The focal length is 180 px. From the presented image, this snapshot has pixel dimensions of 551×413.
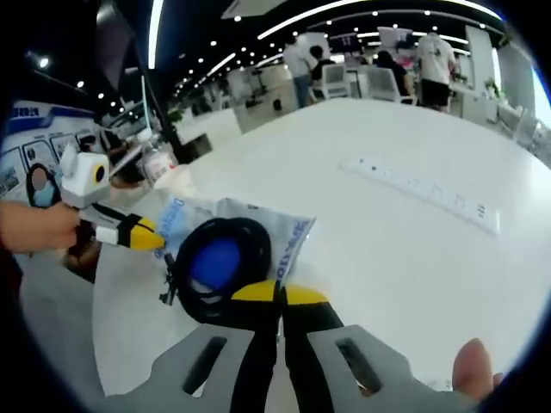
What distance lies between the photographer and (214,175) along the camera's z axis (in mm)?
413

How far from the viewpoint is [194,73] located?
3597mm

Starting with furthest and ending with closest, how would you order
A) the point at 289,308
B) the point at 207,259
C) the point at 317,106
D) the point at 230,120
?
the point at 230,120
the point at 317,106
the point at 207,259
the point at 289,308

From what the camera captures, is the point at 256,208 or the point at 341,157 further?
the point at 341,157

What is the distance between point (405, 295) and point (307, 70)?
3.55 meters

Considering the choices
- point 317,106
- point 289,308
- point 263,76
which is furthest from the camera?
point 263,76

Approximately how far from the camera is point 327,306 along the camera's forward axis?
3.19 inches

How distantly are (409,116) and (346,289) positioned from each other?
1.955 ft

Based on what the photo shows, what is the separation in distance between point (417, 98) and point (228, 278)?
2569mm

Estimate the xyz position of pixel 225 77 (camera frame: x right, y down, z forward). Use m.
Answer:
(-1.505, -3.447, 4.021)

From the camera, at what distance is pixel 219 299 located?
129mm

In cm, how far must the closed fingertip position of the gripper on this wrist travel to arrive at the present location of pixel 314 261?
5.7

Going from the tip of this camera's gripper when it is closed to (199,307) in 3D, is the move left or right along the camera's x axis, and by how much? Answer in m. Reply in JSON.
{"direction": "left", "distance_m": 0.080}

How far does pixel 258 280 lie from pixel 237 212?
82 millimetres

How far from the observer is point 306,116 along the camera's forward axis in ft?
2.08

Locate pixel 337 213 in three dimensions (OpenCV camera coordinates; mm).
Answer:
(72, 14, 221)

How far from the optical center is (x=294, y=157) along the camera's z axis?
372 millimetres

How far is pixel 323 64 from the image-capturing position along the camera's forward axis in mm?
1933

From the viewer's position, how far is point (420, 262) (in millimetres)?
134

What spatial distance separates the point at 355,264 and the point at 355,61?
353.3 cm

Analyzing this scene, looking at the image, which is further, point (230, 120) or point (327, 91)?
point (327, 91)

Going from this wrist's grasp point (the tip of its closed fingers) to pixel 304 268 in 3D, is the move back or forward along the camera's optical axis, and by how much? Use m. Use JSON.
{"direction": "forward", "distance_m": 0.047}

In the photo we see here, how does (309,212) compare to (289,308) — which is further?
(309,212)

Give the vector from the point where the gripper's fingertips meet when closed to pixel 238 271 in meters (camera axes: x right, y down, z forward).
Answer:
(-0.045, 0.002, 0.014)

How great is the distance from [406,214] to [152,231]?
322mm

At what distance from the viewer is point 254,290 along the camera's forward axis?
0.10 m

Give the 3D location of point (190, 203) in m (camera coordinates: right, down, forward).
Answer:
(-0.118, 0.001, 0.222)
